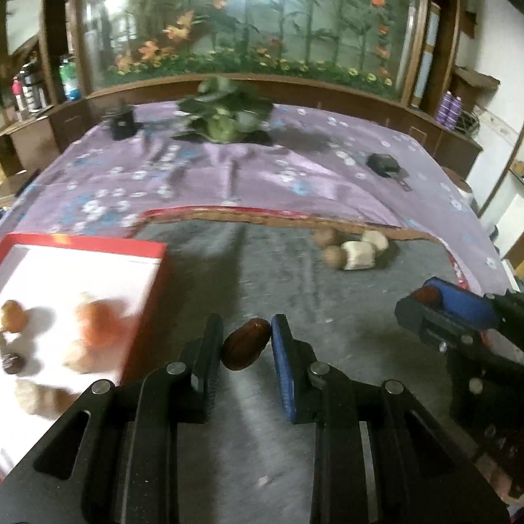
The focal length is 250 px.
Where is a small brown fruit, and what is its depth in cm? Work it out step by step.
Location: (245, 344)
Endpoints: (224, 365), (268, 322)
Size in the image = sqrt((268 - 224)**2 + (365 - 322)**2) = 62 px
Real size ~ 2.9 cm
Distance from the camera = focal length * real size / size in the image = 250 * 2.9 / 62 = 11.7 cm
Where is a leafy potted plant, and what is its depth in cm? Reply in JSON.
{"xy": [225, 113], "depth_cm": 34.1}
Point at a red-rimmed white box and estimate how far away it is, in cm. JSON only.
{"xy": [43, 271], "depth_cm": 20.8}
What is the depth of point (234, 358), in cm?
10.8
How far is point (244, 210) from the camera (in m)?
0.265
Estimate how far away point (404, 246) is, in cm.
24.8
